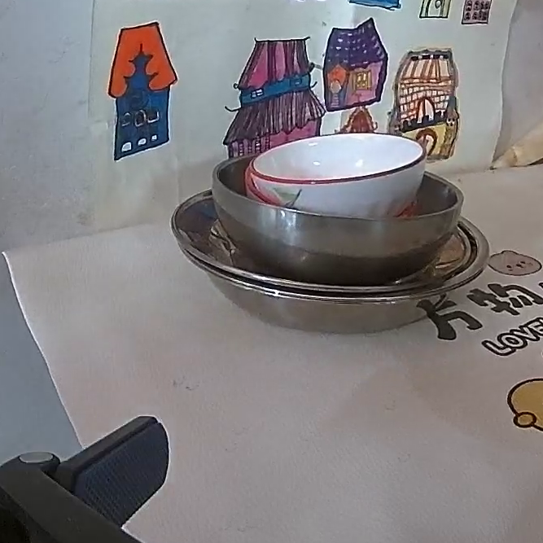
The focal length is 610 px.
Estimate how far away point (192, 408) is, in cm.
22.9
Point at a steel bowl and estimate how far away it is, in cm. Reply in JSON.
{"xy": [314, 312], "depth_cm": 27.4}
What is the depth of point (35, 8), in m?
0.277
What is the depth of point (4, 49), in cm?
27.6
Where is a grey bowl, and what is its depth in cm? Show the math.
Pixel: (318, 249)
Edges: (217, 214), (450, 235)
Size in the image = sqrt((450 - 217)**2 + (235 - 214)**2) = 234 px
Actual size ~ 11.0 cm
Depth = focal length * actual size / size in the image = 610 * 11.0 / 234 = 28.7 cm
